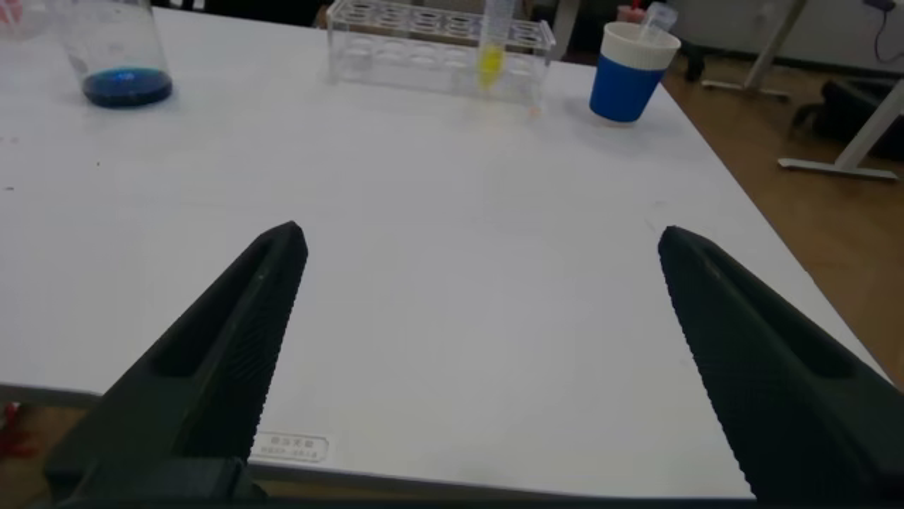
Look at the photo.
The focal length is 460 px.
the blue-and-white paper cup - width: 64 mm
